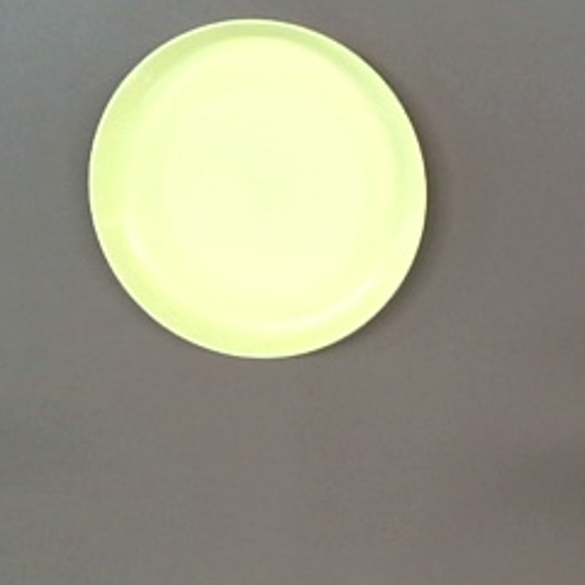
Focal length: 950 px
Q: Estimate the yellow plate's real width, not how big it looks in the image. Answer in a sentence.
A: The yellow plate measures 18.7 cm across.
Q: How far back from the lens is the yellow plate? Answer in a sentence.
A: From the viewpoint of this photo, the yellow plate is 53.1 cm away.
